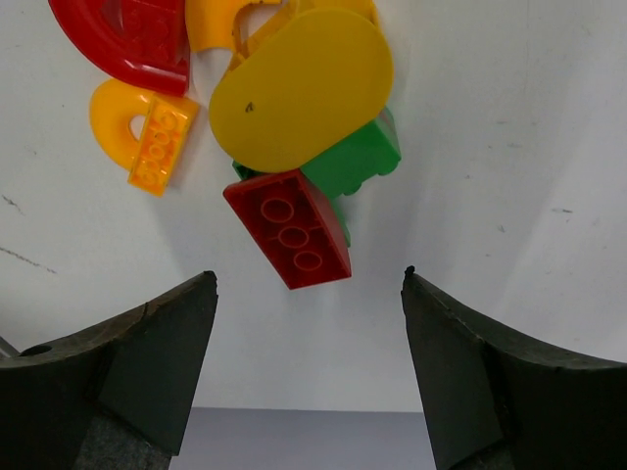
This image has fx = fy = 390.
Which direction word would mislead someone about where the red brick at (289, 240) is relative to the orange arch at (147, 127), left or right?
Left

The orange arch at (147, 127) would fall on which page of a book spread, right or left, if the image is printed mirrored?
Right

